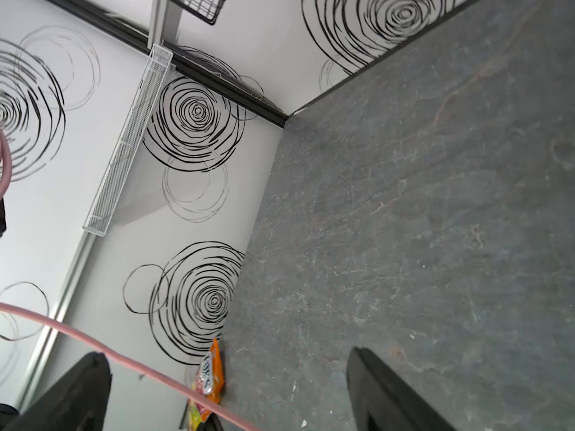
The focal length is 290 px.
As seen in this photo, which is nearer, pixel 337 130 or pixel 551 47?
pixel 551 47

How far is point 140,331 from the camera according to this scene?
0.703 metres

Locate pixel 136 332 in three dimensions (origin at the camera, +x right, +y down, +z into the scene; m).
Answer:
(-0.389, 0.283, 0.698)

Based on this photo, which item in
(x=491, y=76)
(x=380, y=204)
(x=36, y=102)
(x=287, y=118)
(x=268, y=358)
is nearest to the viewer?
(x=491, y=76)

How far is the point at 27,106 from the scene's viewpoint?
0.573 meters

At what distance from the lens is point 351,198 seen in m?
0.505

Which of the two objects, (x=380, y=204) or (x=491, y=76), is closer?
(x=491, y=76)

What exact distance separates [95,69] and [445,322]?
0.850 metres

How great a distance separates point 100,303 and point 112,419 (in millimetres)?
269

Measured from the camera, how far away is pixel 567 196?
0.288 metres

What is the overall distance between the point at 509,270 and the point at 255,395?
16.78 inches

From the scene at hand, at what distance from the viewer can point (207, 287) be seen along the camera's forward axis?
79.3 cm

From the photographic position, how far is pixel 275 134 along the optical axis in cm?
91.0

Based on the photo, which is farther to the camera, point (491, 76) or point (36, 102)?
point (36, 102)

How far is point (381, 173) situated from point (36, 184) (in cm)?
74.0

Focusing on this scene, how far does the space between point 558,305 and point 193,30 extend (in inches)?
30.53

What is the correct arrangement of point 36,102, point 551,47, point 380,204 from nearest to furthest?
point 551,47
point 380,204
point 36,102

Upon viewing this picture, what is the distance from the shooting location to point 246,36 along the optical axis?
25.76 inches

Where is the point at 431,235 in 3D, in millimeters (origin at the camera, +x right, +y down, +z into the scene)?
(157, 19, 370)

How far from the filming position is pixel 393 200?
43.3 centimetres

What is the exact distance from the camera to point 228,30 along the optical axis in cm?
65.0

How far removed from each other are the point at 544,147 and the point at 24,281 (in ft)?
2.938

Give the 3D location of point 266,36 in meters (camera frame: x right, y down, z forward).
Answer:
(-0.050, -0.382, 0.641)
